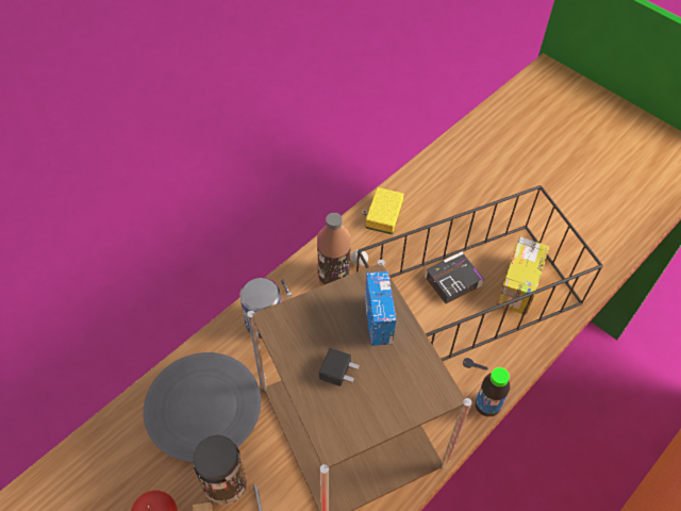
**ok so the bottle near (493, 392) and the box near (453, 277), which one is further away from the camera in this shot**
the box

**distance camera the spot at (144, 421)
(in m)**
around 1.31 meters

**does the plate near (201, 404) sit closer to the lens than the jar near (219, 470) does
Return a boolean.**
false

